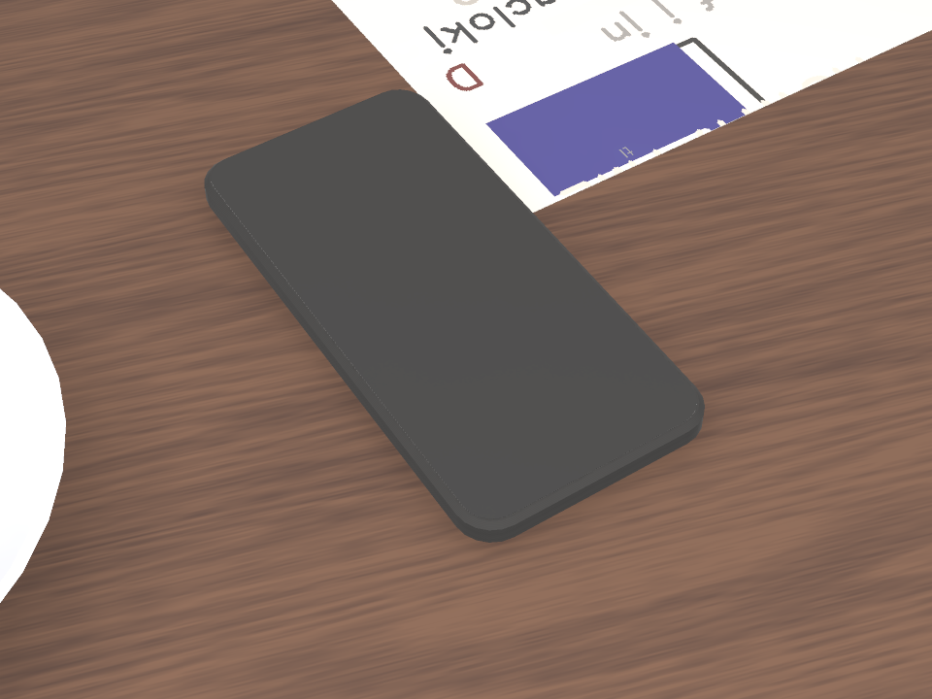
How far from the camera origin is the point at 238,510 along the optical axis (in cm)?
41.8

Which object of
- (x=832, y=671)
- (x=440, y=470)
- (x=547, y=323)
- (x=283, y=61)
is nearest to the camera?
(x=832, y=671)

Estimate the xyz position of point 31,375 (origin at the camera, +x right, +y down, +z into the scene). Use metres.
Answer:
(-0.103, 0.006, 0.415)

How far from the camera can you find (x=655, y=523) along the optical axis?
41.5cm

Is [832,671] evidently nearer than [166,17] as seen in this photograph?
Yes

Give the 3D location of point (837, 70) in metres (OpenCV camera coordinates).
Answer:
(0.110, -0.083, 0.519)

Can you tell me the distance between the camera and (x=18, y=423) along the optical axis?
16.19 inches

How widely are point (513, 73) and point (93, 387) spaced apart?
161mm

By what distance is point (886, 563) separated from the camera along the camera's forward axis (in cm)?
40.7

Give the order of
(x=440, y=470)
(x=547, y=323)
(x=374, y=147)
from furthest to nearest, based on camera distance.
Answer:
(x=374, y=147) > (x=547, y=323) > (x=440, y=470)

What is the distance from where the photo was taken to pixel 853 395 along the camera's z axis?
44.0cm

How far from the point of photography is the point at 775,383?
44.2 cm

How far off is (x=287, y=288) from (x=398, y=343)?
3.5 cm

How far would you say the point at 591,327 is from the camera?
0.44 metres

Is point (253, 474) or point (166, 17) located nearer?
point (253, 474)

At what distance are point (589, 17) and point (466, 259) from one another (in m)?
0.12

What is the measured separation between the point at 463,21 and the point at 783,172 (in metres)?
0.11

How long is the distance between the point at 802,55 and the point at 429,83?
11.2 cm

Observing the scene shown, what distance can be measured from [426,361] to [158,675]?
0.10 metres

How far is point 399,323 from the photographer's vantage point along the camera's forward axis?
1.459 feet

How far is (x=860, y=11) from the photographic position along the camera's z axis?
537 mm

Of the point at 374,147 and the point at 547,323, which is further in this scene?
the point at 374,147

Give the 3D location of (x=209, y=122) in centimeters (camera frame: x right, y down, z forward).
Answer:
(-7.4, -6.5, 50.6)
